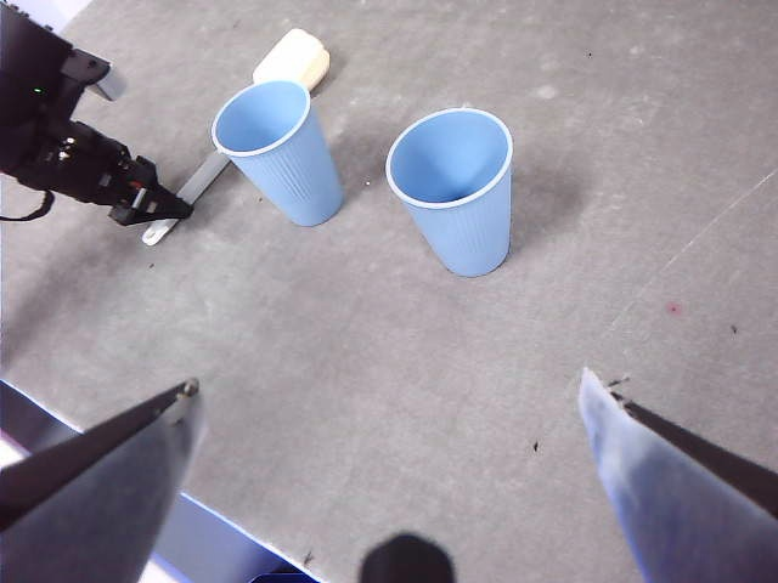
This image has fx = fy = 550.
**Question:** Measure how far the cup at <265, 128> is from the gripper's fingertips. Answer in mm. Return JSON.
**Answer:** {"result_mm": 385}

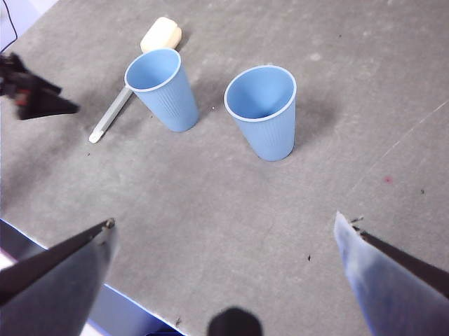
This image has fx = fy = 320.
**Question:** Measure how far the cup at <156, 77> is from the gripper's fingertips. Answer in mm. Return JSON.
**Answer:** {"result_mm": 388}

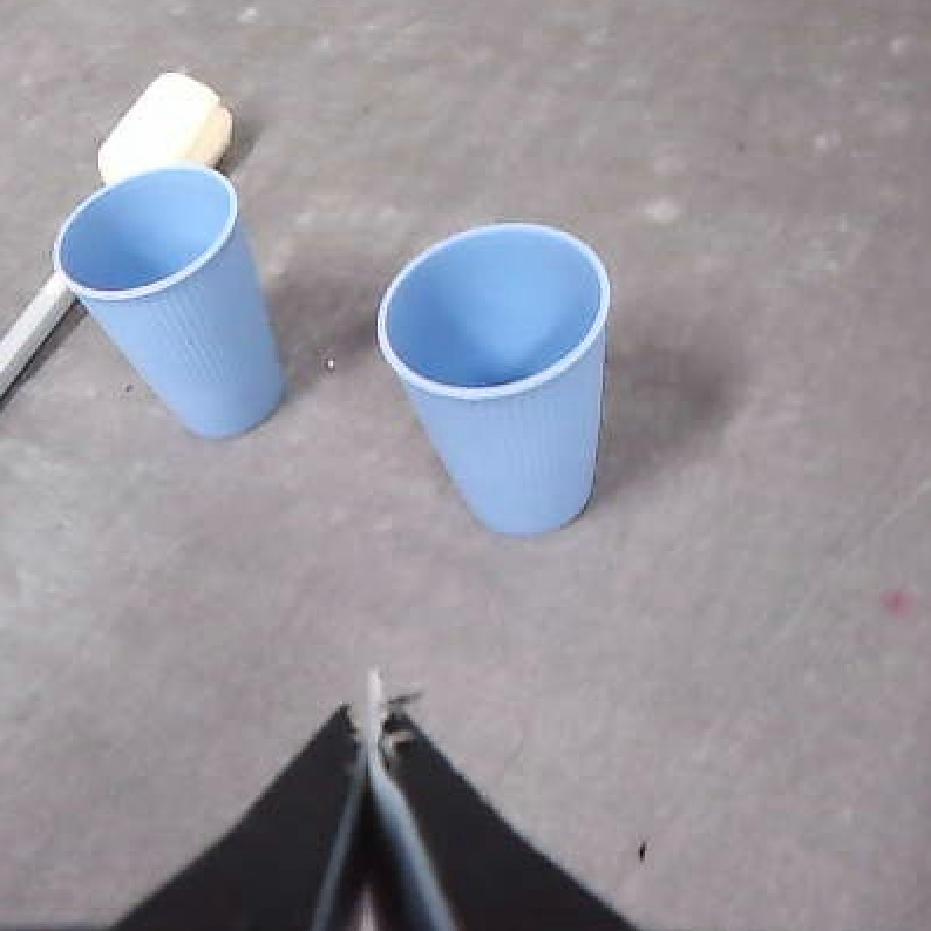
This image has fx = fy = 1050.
**Question:** Measure how far the cup at <153, 252> is from the gripper's fingertips. Answer in mm. Return JSON.
**Answer:** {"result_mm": 399}

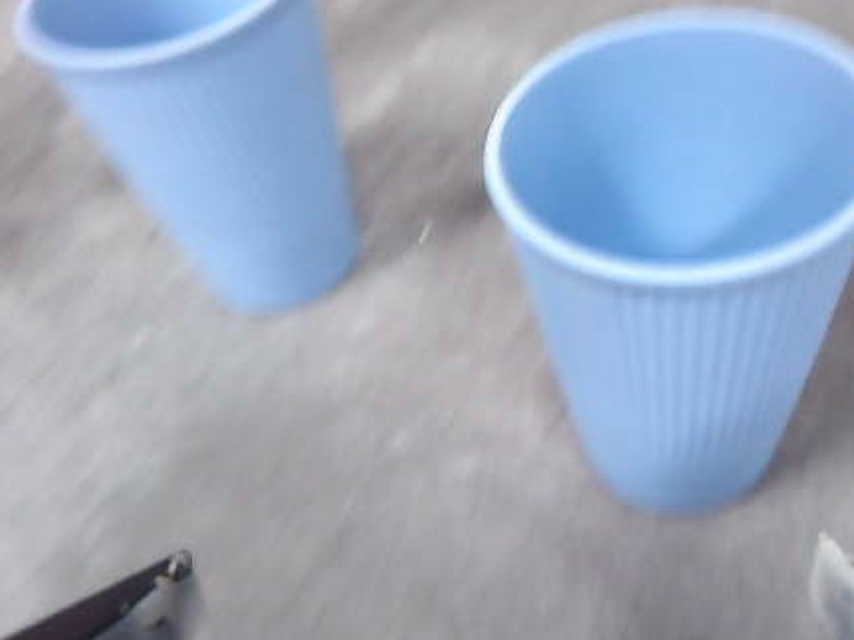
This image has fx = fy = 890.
**Question:** Measure how far the cup at <688, 167> is from the gripper's fingertips. Answer in mm. Return JSON.
**Answer:** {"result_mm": 140}

